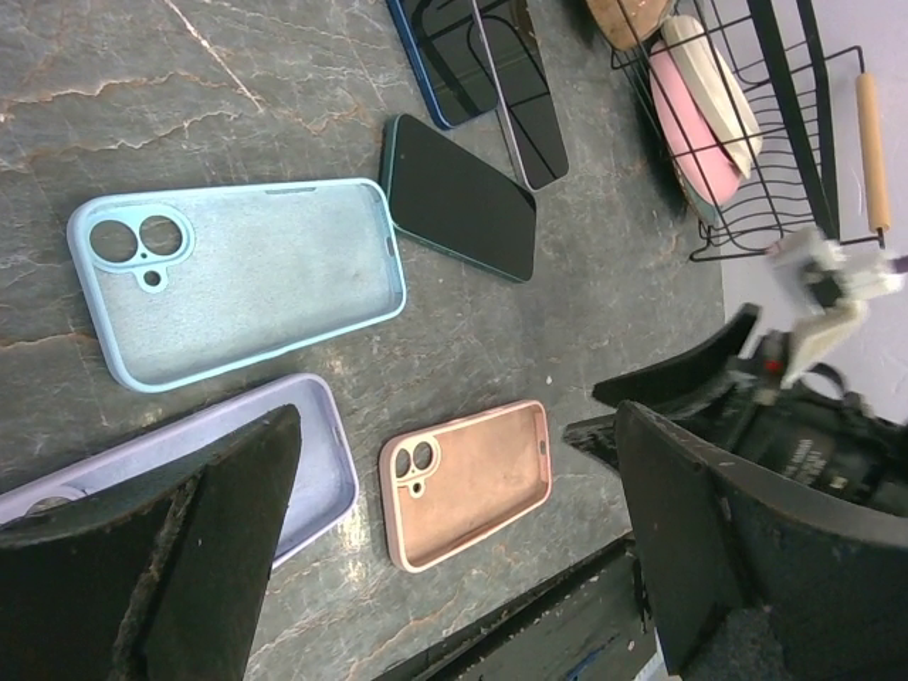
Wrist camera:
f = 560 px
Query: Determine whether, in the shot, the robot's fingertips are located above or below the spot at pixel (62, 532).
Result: Above.
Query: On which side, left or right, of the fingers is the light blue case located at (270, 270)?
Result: Left.
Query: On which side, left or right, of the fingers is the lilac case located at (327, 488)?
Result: Left.
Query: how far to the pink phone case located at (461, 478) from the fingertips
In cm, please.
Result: Around 21.0 centimetres.
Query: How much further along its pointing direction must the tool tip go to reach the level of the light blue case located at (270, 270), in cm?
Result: Around 11.2 centimetres.
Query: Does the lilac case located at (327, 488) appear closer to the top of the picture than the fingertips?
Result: No.
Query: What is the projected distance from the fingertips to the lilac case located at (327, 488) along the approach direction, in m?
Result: Around 0.039 metres.
